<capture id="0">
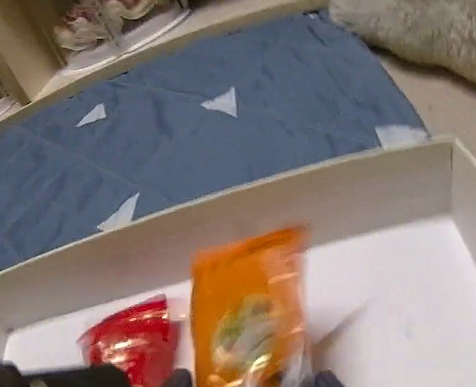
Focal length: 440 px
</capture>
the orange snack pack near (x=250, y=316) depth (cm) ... 13.6
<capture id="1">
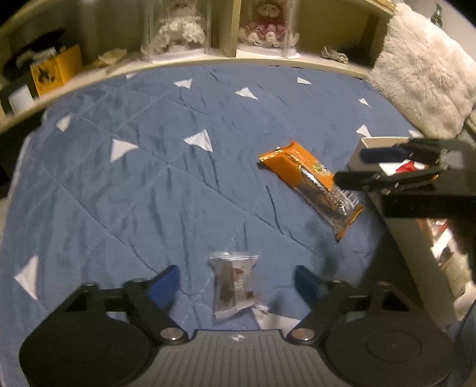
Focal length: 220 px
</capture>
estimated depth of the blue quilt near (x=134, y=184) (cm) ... 21.8
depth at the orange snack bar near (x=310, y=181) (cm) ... 23.8
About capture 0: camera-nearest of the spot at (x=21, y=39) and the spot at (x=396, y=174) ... spot at (x=396, y=174)
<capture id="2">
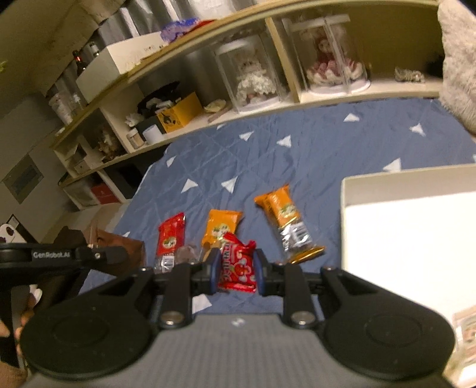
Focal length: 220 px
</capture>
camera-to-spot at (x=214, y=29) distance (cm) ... 43.9
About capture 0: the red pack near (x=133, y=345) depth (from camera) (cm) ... 20.2
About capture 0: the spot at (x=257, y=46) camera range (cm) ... 42.6
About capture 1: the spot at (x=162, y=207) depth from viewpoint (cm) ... 21.1
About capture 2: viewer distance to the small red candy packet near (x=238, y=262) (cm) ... 13.3
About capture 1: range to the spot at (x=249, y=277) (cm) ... 17.0
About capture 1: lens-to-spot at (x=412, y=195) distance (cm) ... 10.2
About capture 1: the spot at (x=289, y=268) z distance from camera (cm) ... 20.3
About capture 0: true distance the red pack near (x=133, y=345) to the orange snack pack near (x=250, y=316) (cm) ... 9.3
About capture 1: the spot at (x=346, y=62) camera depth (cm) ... 53.9
